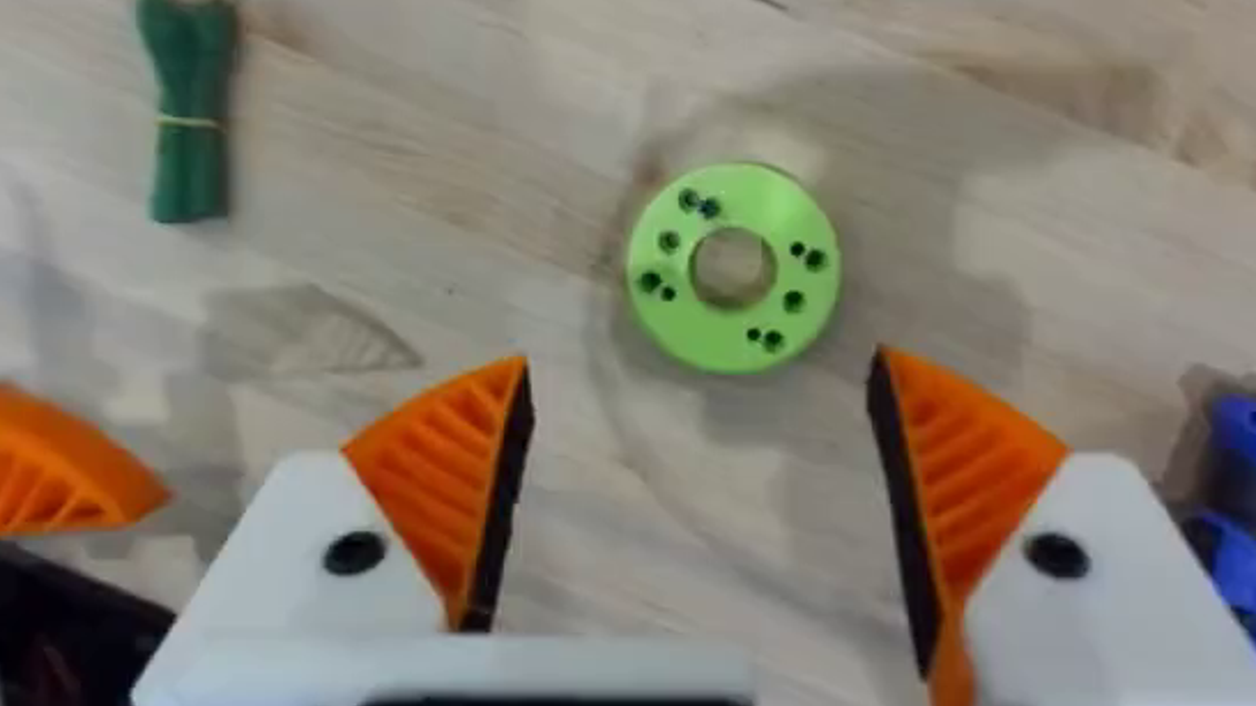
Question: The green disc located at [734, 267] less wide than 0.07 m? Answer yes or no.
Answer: No

